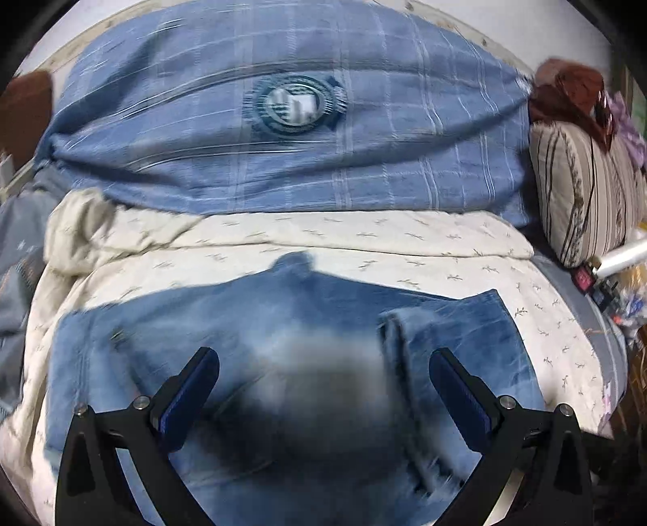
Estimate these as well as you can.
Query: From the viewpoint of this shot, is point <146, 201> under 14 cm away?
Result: no
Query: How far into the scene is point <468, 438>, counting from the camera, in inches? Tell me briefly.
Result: The distance from the camera to point <468, 438> is 2.6 in.
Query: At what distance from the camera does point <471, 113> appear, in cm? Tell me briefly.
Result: Point <471, 113> is at a depth of 33.0 cm.
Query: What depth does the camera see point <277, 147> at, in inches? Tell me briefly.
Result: In camera coordinates, point <277, 147> has a depth of 13.0 in.
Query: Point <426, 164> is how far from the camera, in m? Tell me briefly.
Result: In camera coordinates, point <426, 164> has a depth of 0.376 m.
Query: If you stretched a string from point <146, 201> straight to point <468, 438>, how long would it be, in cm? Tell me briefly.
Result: Point <146, 201> and point <468, 438> are 44.3 cm apart.
